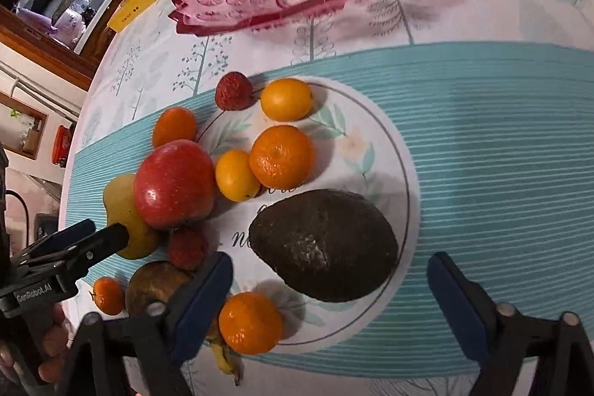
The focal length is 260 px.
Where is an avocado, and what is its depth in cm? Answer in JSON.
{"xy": [330, 244], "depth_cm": 11.2}
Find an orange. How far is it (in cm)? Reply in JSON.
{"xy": [282, 154], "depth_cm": 14.6}
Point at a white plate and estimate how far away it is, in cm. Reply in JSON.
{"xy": [361, 151], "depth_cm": 16.5}
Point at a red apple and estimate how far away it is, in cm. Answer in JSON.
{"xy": [175, 178], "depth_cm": 14.4}
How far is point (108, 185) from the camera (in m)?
0.16
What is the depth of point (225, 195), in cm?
16.4
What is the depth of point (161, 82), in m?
0.26
